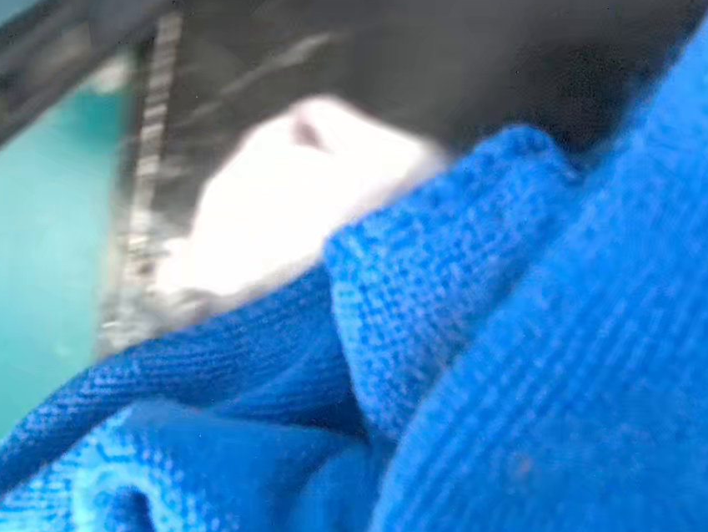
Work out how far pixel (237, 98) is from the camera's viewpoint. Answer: approximately 9.6 centimeters
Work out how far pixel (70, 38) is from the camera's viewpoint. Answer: approximately 8.4 centimeters
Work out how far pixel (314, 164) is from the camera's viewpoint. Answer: approximately 9.4 centimeters
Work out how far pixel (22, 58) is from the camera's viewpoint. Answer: approximately 8.0 centimeters
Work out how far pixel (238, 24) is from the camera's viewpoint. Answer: approximately 9.3 centimeters
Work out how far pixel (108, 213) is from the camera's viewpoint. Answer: approximately 11.2 centimeters
